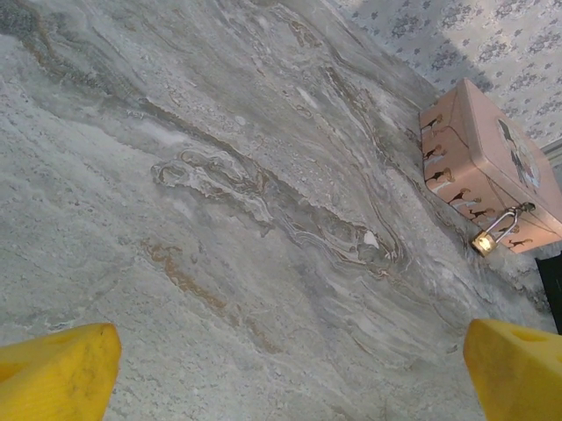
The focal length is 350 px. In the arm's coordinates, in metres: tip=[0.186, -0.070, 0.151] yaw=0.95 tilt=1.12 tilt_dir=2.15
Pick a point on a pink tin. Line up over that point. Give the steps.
Pink tin: at (492, 158)
Where the gripper would land: (137, 375)
Error right in the image ~ 0.350 m
Error up in the image ~ 0.259 m
Image right, in the arm's axes = (cos(yaw), sin(yaw)) = (cos(0.95), sin(0.95)) = (0.582, 0.813)
Image up, in the arm's axes = (-sin(yaw), cos(yaw)) = (-0.813, 0.582)
Move = error right * image right + error up * image up = 0.350 * (0.582, 0.813) + 0.259 * (-0.813, 0.582) = (-0.007, 0.435) m
Goal = tip + move = (0.186, -0.070) + (-0.007, 0.435) = (0.179, 0.365) m
Length of the move = sqrt((-0.007)**2 + 0.435**2) = 0.435 m
Already lined up (within 0.02 m)? 0.435 >= 0.02, so no
